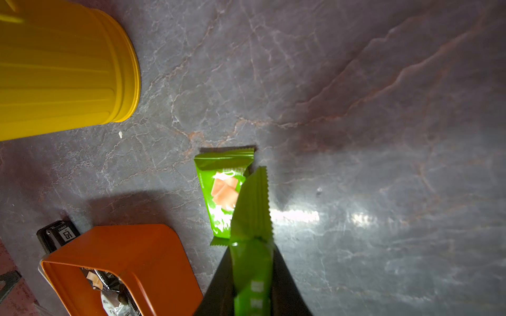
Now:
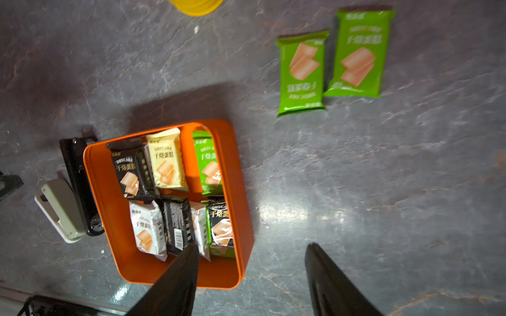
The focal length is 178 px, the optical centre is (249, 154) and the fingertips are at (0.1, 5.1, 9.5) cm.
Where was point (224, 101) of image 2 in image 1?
[163, 208]
